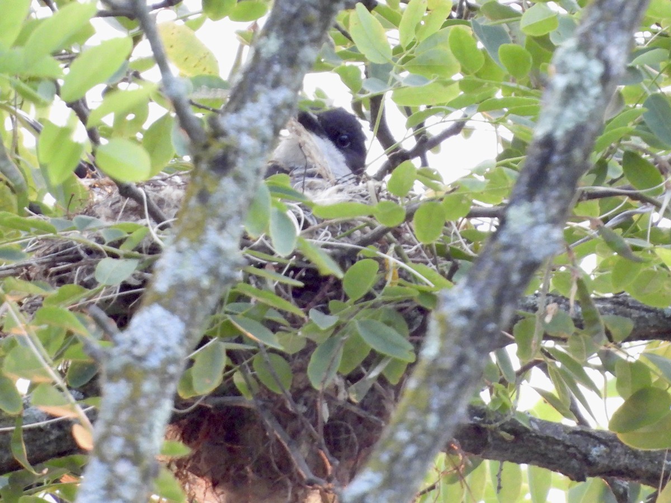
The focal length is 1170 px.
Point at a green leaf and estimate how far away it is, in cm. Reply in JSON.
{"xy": [94, 67], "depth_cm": 48.0}
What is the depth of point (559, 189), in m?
0.46
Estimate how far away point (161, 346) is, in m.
0.46
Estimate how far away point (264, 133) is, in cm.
47.9
